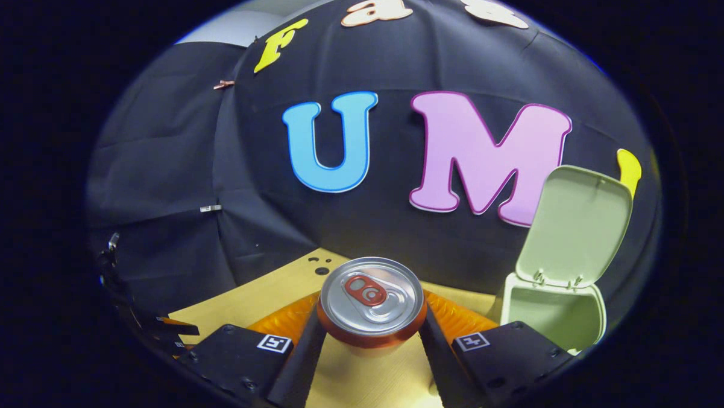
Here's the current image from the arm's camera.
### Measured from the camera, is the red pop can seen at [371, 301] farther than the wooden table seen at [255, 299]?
no

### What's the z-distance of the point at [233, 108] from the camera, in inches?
21.6 inches

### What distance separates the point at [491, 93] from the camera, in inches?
10.2 inches

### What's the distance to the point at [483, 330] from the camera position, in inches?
2.5 inches

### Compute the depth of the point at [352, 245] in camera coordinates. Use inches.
27.4 inches

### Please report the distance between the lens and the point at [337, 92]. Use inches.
16.8 inches

